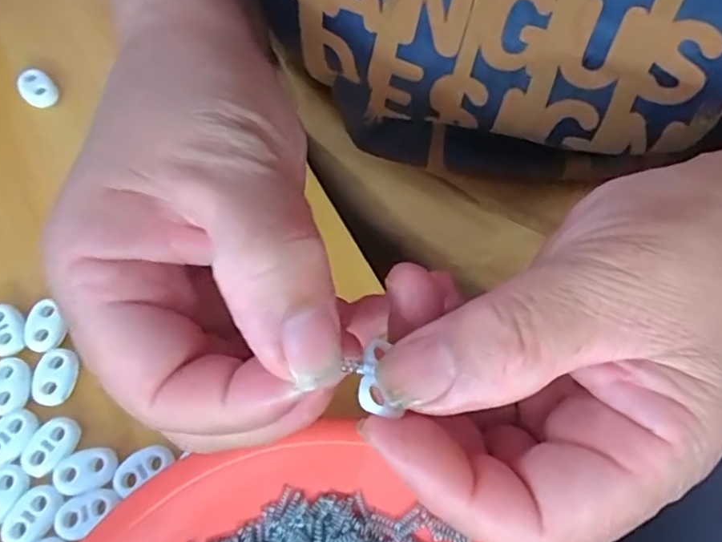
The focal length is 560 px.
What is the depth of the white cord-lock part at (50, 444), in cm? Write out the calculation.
Edges: (23, 469), (75, 421)
Physical size ≈ 2.7 cm
Size in the image = √((75 - 23)² + (469 - 421)²) = 71 px
Distance from the camera = focal length · physical size / size in the image = 560 · 2.7 / 71 = 21.3 cm
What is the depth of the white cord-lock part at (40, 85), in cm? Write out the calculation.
Edges: (16, 88), (58, 88)
Physical size ≈ 2.1 cm
Size in the image = 58 - 16 = 42 px
Distance from the camera = focal length · physical size / size in the image = 560 · 2.1 / 42 = 28.0 cm
